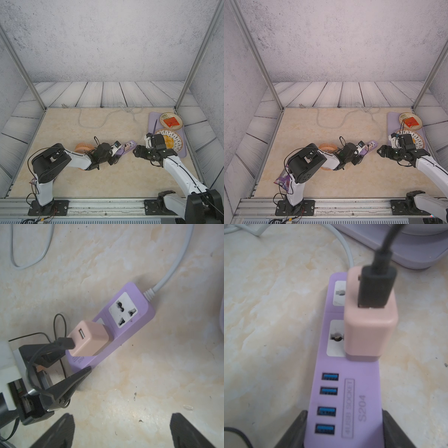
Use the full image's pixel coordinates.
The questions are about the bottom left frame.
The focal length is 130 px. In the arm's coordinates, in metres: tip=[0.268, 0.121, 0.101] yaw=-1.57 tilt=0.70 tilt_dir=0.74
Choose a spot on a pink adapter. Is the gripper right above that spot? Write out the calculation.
Pink adapter: pixel (90, 338)
Spot straight below the gripper: (154, 383)
Gap right in the picture ≈ -0.054 m
Gap up in the picture ≈ 0.054 m
Picture right, in the arm's axes = (cos(yaw), sin(yaw)) = (cos(-1.57), sin(-1.57)) = (0.001, -1.000)
Picture up, in the arm's axes = (-sin(yaw), cos(yaw)) = (1.000, 0.001)
Move = gap right * picture right + gap up * picture up = -0.054 * (0.001, -1.000) + 0.054 * (1.000, 0.001) = (0.054, 0.054) m
Goal = tip + move = (0.268, 0.121) + (0.054, 0.054) = (0.322, 0.175) m
Distance to move = sqrt(0.054^2 + 0.054^2) = 0.076 m
Lined up (within 0.02 m)? 0.076 >= 0.02, so no
